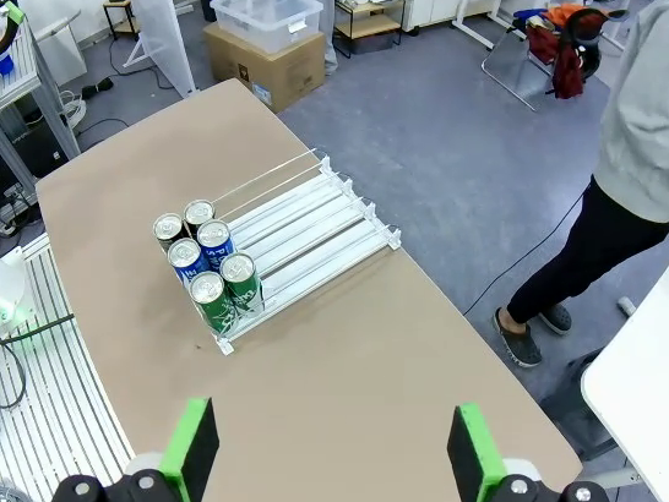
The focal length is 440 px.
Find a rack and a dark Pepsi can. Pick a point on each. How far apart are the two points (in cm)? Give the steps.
Rack: pixel (316, 229), depth ≈ 82.9 cm
Dark Pepsi can: pixel (185, 256), depth ≈ 64.8 cm
Gap across the image ≈ 20.7 cm
Depth gap = 82.9 - 64.8 = 18.1 cm
Total distance = sqrt(gap across the image^2 + depth gap^2) = sqrt(20.7^2 + 18.1^2) = 27.5 cm
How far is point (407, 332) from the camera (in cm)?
74.0
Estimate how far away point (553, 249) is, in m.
1.859
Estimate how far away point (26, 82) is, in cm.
138.1
